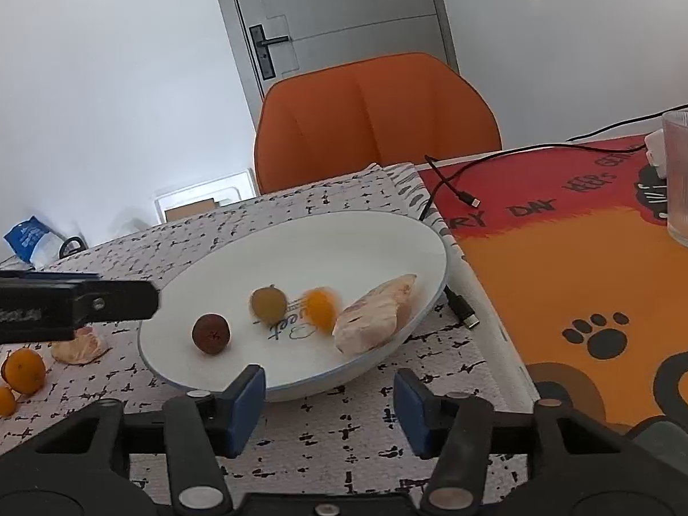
Which object has the greater depth, the chicken breast seen at (373,322) or the dark red fruit seen at (211,334)?
dark red fruit
Would a ruler show the yellow-brown fruit seen at (268,303) as wider than 7 centimeters? (Y/N)
N
Give the 3D distance separating the white plate seen at (350,251) and the small orange kumquat seen at (320,308). Measure in centimetres.
7.9
Which is nearer in depth, the small orange kumquat seen at (320,308) or the white plate seen at (350,251)?
small orange kumquat
